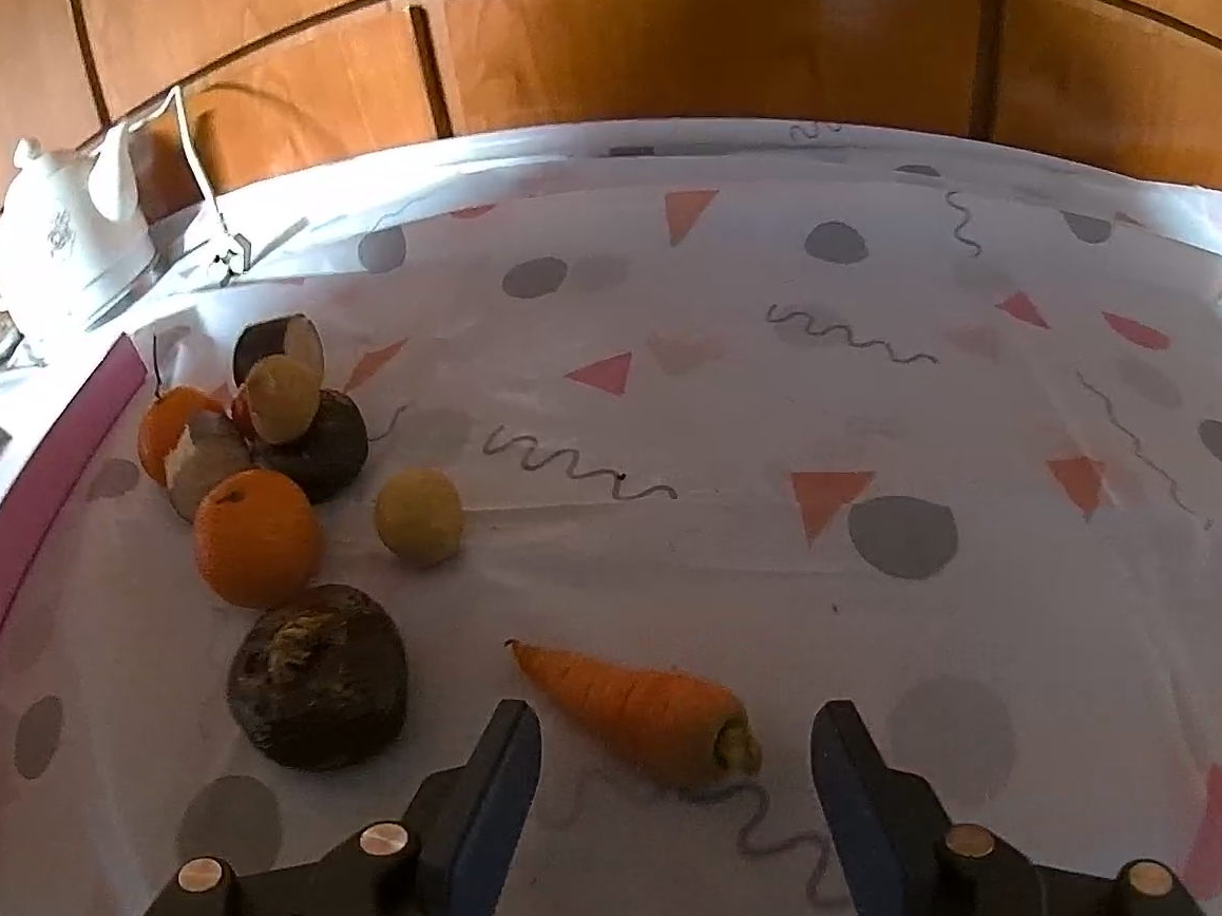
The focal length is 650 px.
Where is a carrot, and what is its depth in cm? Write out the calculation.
Pixel: (640, 700)
Edges: (622, 763), (640, 668)
Size in pixels = √((640 - 622)² + (763 - 668)²) = 97 px
Real size ≈ 2.0 cm
Depth = focal length × real size / size in pixels = 650 × 2.0 / 97 = 13.4 cm
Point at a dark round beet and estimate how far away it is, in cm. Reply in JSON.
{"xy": [318, 684], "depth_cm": 12.2}
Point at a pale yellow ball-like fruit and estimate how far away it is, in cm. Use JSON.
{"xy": [420, 518], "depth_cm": 16.2}
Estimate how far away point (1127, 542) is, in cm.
16.0
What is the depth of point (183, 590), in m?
0.167
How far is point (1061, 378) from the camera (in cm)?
21.5
